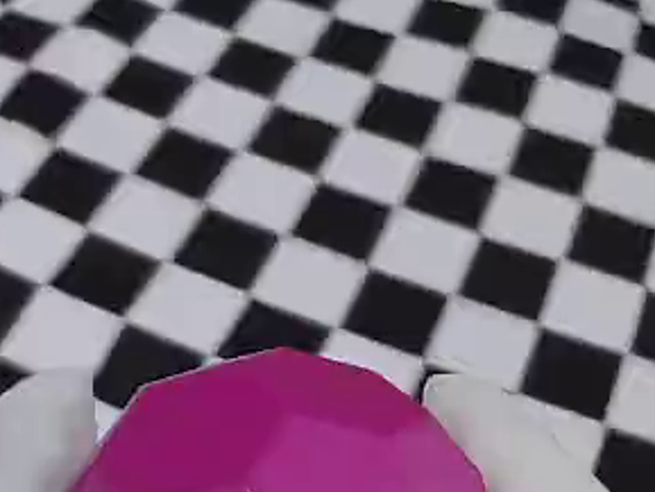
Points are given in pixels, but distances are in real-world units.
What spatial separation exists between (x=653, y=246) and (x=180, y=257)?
0.109 m

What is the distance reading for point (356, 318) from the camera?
0.266 m

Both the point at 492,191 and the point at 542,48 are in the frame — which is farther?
the point at 542,48

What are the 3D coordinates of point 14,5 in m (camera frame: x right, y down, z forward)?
(-0.086, -0.065, 0.328)

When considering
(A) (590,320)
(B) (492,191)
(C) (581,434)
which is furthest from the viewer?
(B) (492,191)

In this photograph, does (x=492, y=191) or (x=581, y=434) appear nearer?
(x=581, y=434)

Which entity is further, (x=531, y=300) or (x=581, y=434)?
(x=531, y=300)

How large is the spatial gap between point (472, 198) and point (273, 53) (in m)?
0.069

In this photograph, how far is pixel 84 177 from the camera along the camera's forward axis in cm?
28.7

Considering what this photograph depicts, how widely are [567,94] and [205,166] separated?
97 mm

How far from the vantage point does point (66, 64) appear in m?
0.312

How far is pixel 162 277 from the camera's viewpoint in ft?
0.882

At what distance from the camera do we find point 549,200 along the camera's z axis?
0.292 m

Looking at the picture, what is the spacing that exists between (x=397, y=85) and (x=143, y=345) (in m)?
0.103

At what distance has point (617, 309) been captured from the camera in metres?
0.271

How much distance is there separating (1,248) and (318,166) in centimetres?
7.7

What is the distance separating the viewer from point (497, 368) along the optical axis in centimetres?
25.9

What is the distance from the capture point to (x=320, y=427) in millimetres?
88

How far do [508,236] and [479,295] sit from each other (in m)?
0.020

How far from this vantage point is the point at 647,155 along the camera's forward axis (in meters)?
0.304

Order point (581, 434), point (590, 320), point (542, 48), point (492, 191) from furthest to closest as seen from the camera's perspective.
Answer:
point (542, 48)
point (492, 191)
point (590, 320)
point (581, 434)

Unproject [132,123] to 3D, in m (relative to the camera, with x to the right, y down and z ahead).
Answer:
(-0.047, -0.030, 0.300)

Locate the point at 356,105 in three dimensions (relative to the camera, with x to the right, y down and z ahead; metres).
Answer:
(0.007, -0.035, 0.311)
